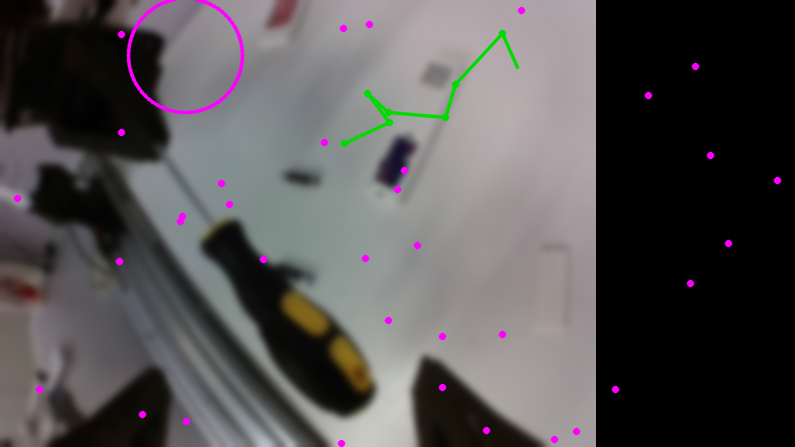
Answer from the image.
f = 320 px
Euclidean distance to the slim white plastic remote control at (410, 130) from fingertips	23.4 centimetres
